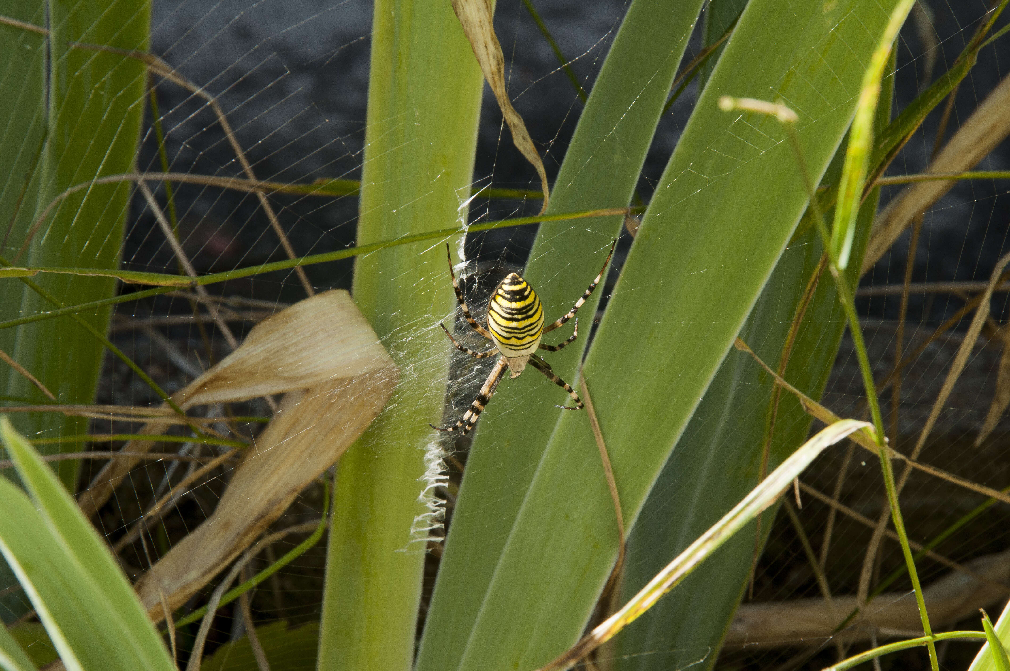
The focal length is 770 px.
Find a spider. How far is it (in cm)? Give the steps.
Location: (514, 337)
Opposite edges: (450, 431), (615, 239)
Apparent size = √((615 − 450)² + (431 − 239)²) = 253 px
Real size ≈ 4.0 cm
Distance from the camera = focal length × real size ÷ apparent size = 770 × 4.0 ÷ 253 = 12.2 cm
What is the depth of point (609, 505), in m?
0.085
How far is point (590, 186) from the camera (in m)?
0.089
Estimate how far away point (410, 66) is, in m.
0.075
